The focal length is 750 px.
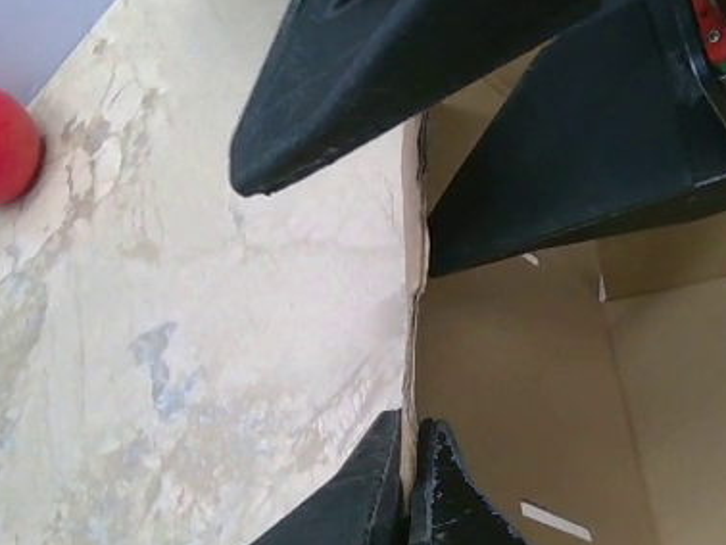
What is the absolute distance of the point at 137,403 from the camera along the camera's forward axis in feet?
1.337

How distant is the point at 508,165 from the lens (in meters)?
0.178

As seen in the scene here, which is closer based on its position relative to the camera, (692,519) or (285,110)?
(285,110)

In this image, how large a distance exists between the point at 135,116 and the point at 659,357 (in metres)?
0.364

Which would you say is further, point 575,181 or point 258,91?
point 575,181

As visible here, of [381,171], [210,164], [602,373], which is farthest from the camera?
[210,164]

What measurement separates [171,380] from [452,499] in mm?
324

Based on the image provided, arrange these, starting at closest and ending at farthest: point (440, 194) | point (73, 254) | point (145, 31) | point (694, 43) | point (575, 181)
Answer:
point (694, 43) < point (575, 181) < point (440, 194) < point (73, 254) < point (145, 31)

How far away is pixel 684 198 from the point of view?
152 millimetres

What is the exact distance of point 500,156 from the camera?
0.181 metres

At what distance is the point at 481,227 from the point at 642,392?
4.76 inches

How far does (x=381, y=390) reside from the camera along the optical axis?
33.4 centimetres

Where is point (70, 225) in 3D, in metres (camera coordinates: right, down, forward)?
(-0.179, -0.028, 0.489)

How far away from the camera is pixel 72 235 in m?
0.485

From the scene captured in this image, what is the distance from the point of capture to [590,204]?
0.533 ft

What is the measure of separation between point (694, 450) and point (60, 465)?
331mm

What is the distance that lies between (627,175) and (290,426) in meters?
0.233

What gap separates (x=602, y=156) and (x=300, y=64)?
71 mm

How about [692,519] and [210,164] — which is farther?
[210,164]

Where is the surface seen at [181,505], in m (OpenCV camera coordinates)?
(-0.087, 0.113, 0.368)

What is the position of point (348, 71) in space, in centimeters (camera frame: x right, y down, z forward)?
(-0.2, -3.1, 11.9)

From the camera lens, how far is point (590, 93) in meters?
0.169

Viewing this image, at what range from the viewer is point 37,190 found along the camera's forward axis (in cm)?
51.9
